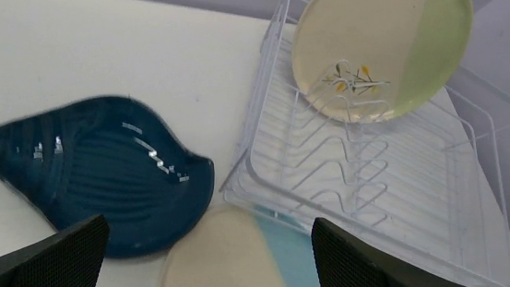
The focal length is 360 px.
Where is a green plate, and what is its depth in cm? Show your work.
Pixel: (380, 34)
Edge pixels: (295, 39), (468, 39)
Size in the image = 468 - 295 = 173 px
Real size ≈ 19.2 cm
Distance = focal length * real size / size in the image = 360 * 19.2 / 173 = 40.0 cm
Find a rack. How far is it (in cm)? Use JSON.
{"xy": [371, 186], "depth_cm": 49.9}
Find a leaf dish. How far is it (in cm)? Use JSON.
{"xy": [99, 173], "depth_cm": 34.4}
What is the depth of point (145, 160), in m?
0.365
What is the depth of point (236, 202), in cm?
40.6
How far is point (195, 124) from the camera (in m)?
0.424
